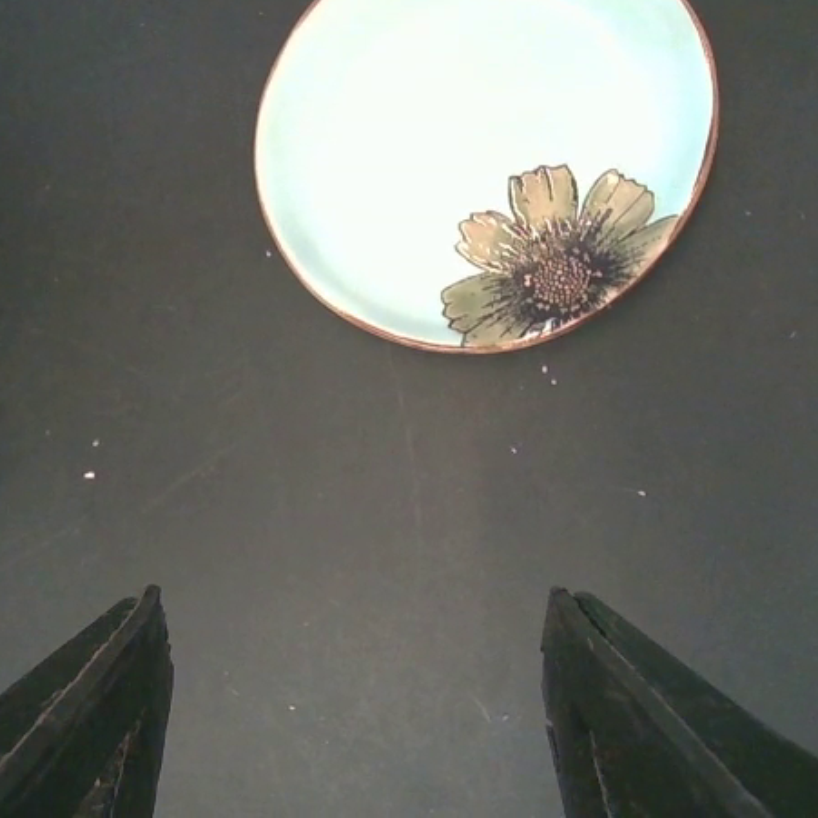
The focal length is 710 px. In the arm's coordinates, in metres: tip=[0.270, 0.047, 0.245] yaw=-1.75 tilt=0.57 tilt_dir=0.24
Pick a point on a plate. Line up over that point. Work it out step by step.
Plate: pixel (485, 138)
Spot straight below the gripper: (485, 489)
Gap right in the picture ≈ 0.004 m
Gap up in the picture ≈ 0.160 m
Picture right, in the arm's axes = (cos(yaw), sin(yaw)) = (cos(-1.75), sin(-1.75)) = (-0.178, -0.984)
Picture up, in the arm's axes = (-sin(yaw), cos(yaw)) = (0.984, -0.178)
Move = gap right × picture right + gap up × picture up = 0.004 × (-0.178, -0.984) + 0.160 × (0.984, -0.178) = (0.157, -0.032) m
Goal = tip + move = (0.270, 0.047) + (0.157, -0.032) = (0.427, 0.015) m
Distance to move = √(0.157² + (-0.032)²) = 0.160 m
Lined up before the move (within 0.02 m)? 0.160 ≥ 0.02, so no
